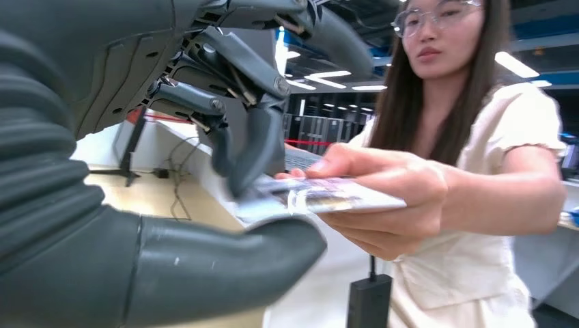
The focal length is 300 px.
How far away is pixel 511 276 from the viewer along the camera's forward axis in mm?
501

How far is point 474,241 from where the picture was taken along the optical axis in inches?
20.22

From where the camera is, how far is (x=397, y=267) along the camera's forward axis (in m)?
0.577
